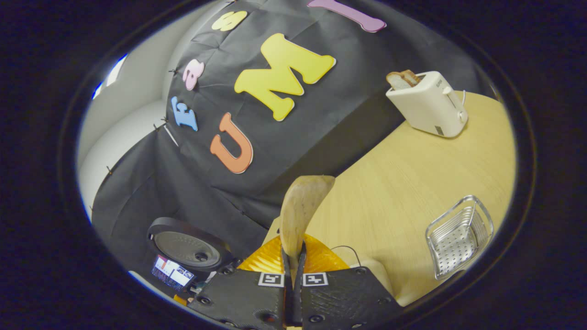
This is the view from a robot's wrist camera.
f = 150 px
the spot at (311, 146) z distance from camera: 58.8 cm
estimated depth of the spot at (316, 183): 9.6 cm
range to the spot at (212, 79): 51.4 cm
